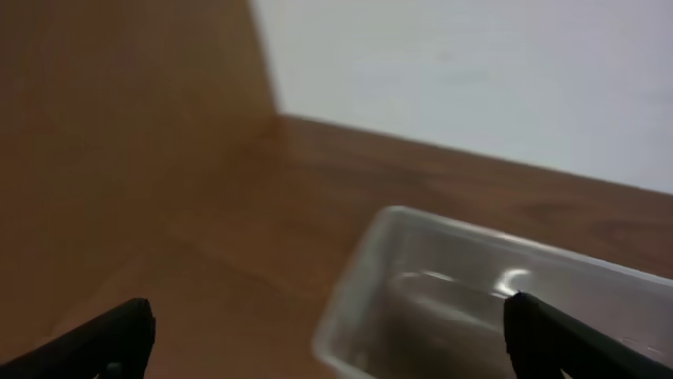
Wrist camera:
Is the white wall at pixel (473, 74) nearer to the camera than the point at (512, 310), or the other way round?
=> point at (512, 310)
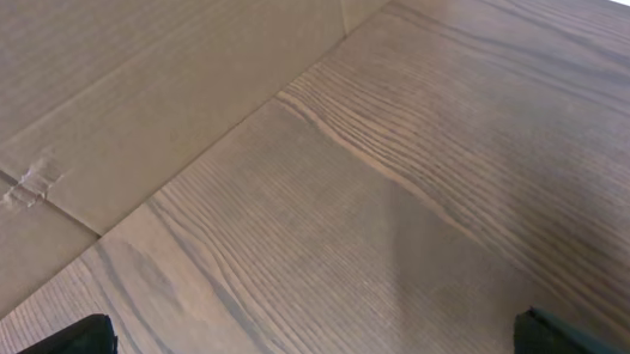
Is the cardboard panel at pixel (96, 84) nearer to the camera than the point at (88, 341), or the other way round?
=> point at (88, 341)
